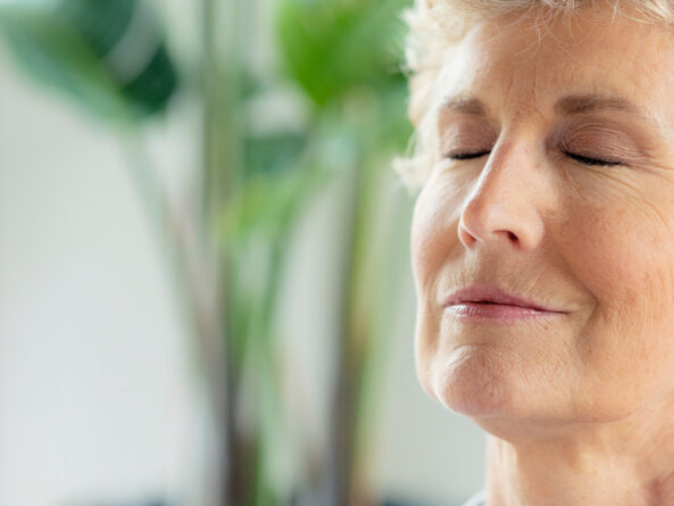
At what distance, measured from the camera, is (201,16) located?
229cm

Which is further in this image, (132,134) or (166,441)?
(166,441)

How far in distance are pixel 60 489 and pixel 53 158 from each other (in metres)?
0.77

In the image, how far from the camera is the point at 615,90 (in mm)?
999

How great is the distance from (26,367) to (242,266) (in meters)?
0.86

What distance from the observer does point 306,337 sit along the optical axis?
2.93 meters

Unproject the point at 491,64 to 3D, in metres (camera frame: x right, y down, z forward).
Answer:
(0.13, -0.15, 1.05)

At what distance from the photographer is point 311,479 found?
242 centimetres

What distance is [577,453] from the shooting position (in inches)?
41.0

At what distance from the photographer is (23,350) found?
295 cm

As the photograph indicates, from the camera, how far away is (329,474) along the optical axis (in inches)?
91.9

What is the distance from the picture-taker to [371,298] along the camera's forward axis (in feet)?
7.64

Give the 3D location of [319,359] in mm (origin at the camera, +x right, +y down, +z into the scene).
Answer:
(-39, 243, 2918)

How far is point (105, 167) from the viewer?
9.61ft

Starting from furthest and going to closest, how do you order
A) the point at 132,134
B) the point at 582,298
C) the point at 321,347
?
the point at 321,347 > the point at 132,134 > the point at 582,298

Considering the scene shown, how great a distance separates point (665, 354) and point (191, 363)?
1407 mm

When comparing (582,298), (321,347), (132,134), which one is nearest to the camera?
(582,298)

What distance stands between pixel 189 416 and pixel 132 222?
72 cm

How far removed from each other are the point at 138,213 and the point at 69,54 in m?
0.80

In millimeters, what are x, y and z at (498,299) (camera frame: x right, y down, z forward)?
(125, 36, 997)

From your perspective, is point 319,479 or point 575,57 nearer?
point 575,57

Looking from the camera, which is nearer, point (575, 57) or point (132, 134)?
point (575, 57)

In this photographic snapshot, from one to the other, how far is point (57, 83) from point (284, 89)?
1.50ft
